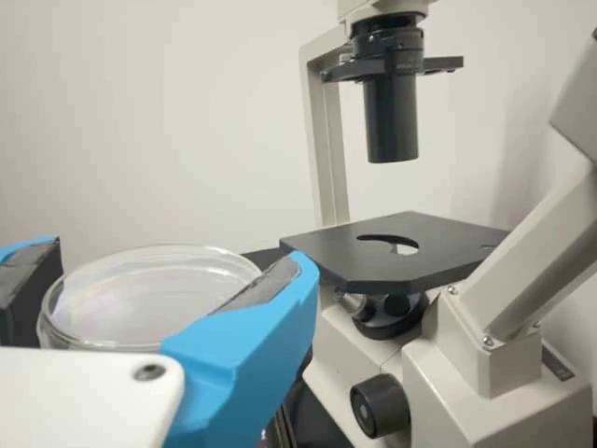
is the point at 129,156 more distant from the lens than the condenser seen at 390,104 yes
